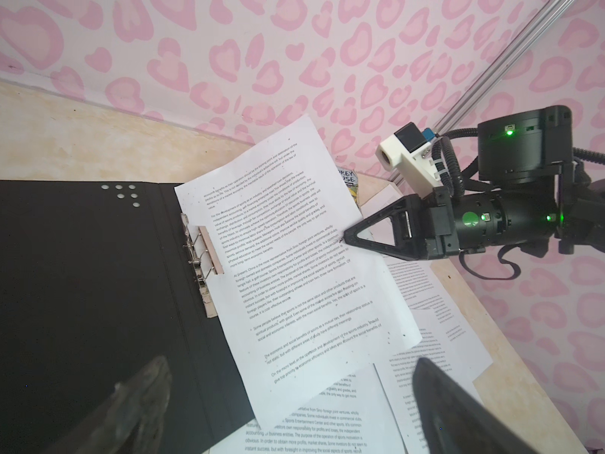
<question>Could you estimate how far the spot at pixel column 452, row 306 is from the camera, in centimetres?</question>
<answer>Roughly 57.2 cm.</answer>
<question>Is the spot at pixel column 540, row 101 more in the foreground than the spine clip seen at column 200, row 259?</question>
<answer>No</answer>
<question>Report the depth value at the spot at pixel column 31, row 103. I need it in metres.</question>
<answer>Close to 0.331 m.</answer>
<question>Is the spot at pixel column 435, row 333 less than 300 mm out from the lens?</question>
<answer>No</answer>
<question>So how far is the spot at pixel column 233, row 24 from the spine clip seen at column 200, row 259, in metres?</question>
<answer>Close to 0.368 m.</answer>
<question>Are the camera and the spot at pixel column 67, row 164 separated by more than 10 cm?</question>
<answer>Yes</answer>
